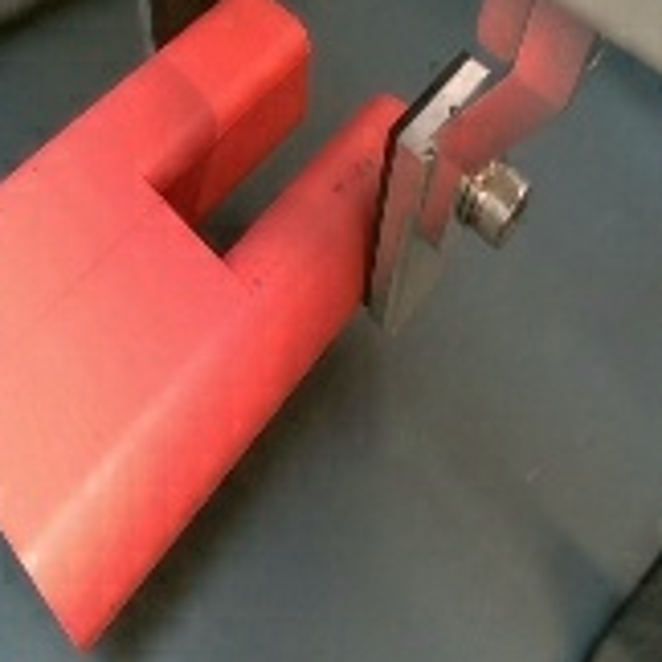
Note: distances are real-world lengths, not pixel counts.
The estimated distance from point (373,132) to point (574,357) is 0.071 meters.
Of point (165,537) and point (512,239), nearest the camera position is point (165,537).
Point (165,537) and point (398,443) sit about 0.061 meters from each other.
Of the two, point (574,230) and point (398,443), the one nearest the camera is point (398,443).
